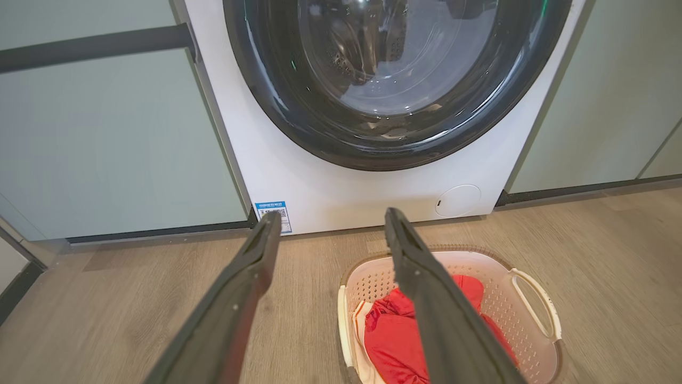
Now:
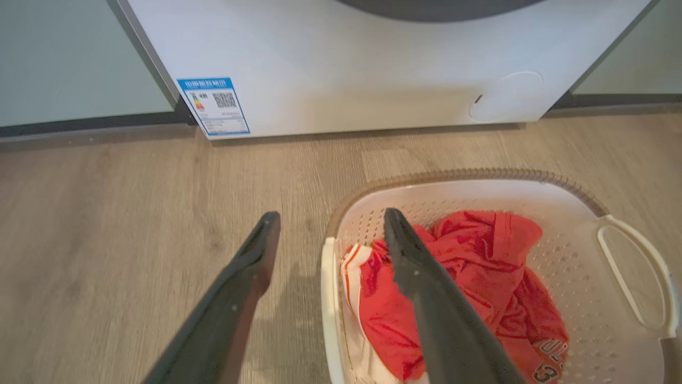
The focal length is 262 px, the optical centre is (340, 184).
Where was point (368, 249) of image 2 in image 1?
[371, 304]
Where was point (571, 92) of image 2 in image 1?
[506, 192]
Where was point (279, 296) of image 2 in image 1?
[311, 343]
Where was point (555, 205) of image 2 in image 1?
[483, 265]
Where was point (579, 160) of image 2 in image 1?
[532, 239]
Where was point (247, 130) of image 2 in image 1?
[290, 230]
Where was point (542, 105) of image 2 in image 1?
[487, 203]
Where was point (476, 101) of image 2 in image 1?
[438, 204]
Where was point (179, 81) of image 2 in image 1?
[255, 204]
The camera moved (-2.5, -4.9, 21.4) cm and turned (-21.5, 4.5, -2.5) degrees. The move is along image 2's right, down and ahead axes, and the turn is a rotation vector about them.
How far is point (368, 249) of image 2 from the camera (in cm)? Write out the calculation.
Same point in image 1: (371, 304)
Lens distortion: small
Without the rotation = (371, 304) rotated by (21.5, -4.5, 2.5) degrees = (345, 199)
Shift in y = 199 - 249 = -50 px
Pixels from centre = 199 - 184 = 15 px
Depth = (focal length * move down - pixels from centre * move ahead) / shift = (262 * (-4.9) - 15 * 21.4) / (-50) = (-1283.8 - 321) / (-50) = -1604.8 / (-50) = 32.1 cm
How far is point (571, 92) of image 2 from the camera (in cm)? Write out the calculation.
Same point in image 1: (506, 192)
Lens distortion: too large to triangulate
Estimated depth ≈ 43.9 cm
